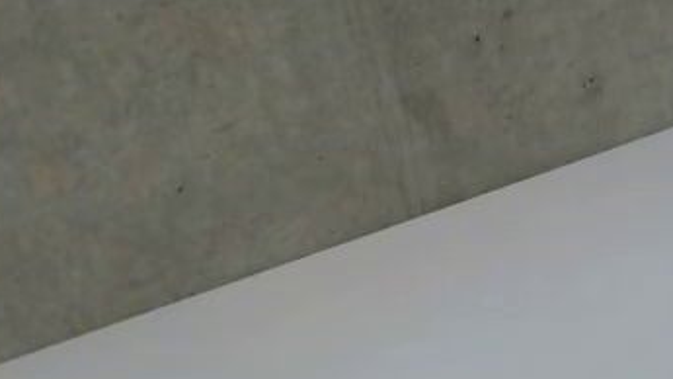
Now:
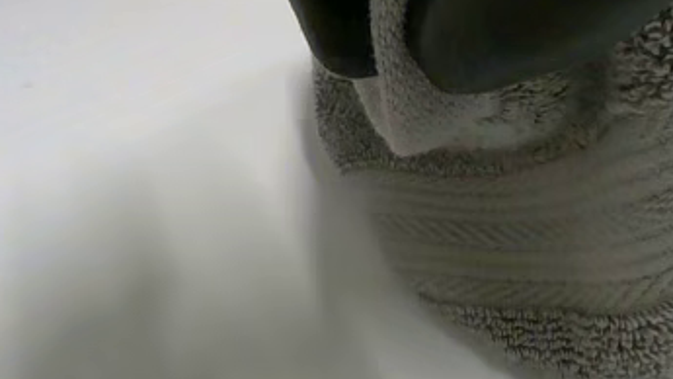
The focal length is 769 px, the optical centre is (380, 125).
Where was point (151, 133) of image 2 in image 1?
out of view
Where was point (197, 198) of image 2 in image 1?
out of view
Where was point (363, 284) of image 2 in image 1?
out of view
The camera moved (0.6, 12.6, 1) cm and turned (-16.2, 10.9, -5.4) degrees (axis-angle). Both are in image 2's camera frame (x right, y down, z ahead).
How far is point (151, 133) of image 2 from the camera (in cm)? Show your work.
Same point in image 1: out of view, so can't triangulate
Estimated depth ~ 37.3 cm
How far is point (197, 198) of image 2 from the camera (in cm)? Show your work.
Same point in image 1: out of view, so can't triangulate
Estimated depth ~ 32.7 cm
